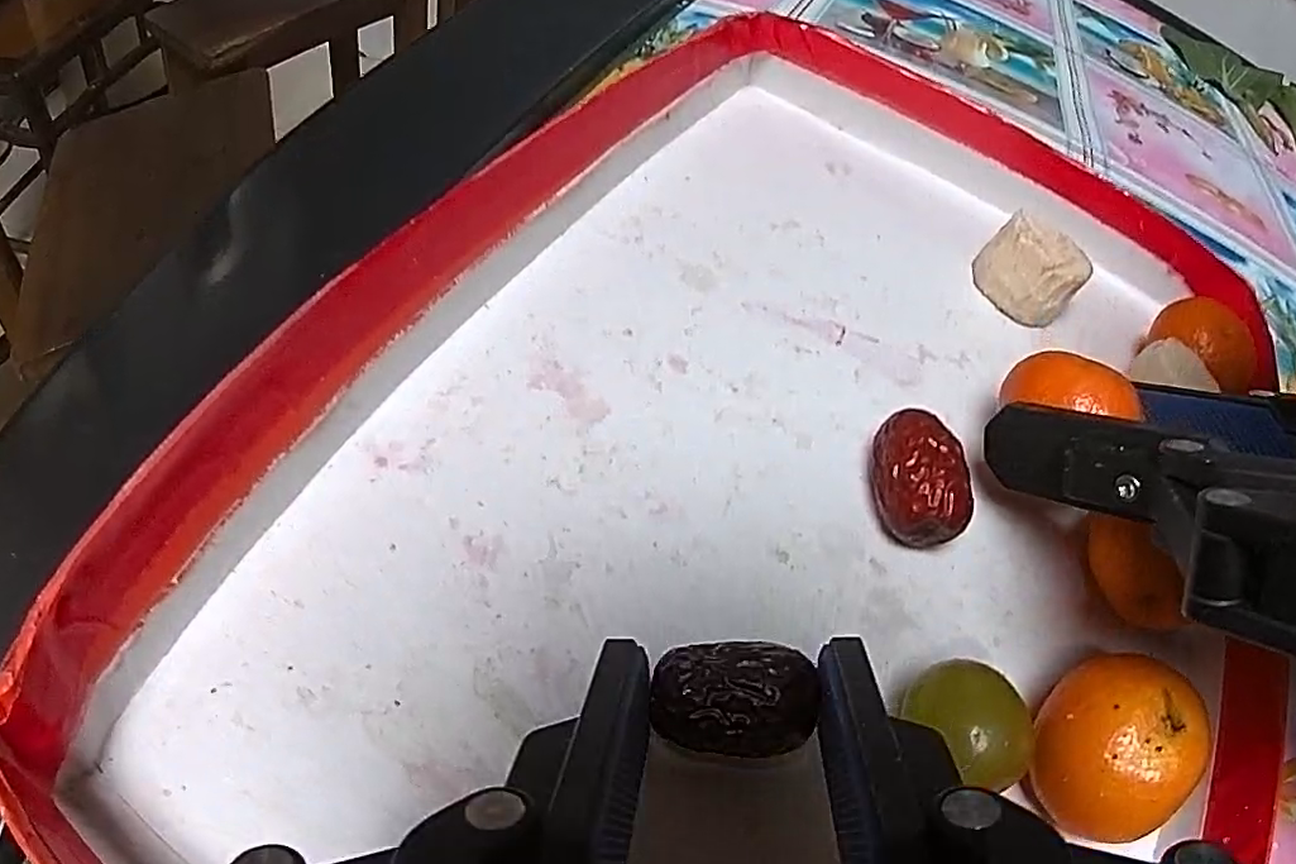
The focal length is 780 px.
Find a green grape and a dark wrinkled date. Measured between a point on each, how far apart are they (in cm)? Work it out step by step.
Green grape: at (969, 702), depth ~ 12.3 cm
Dark wrinkled date: at (716, 696), depth ~ 11.4 cm
Offset in the image plane ~ 4.3 cm
Depth offset = 12.3 - 11.4 = 0.9 cm
Total distance = sqrt(offset in the image plane**2 + depth offset**2) = sqrt(4.3**2 + 0.9**2) = 4.4 cm
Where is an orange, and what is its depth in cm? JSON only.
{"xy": [1123, 736], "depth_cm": 11.6}
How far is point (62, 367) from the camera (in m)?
0.14
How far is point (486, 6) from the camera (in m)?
0.26
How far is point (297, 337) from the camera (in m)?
0.13
